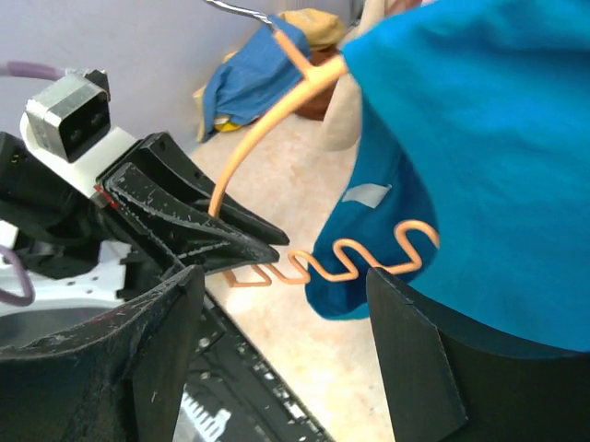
### Depth of the point at (36, 426) from the viewer?
2.1 inches

### Where along the depth axis is the point at (556, 97), counting from the camera?
4.7 inches

### please estimate depth for the point at (122, 107)
25.5 inches

### The point at (410, 256) or the point at (544, 202), farther from camera?
The point at (410, 256)

### What distance is the point at (175, 408) from the camera at?
4.4 inches

### Say how far the point at (556, 97) is from the point at (175, 408).
6.3 inches

### Between the point at (122, 107) and the point at (544, 202), what's the distance?
26.9 inches

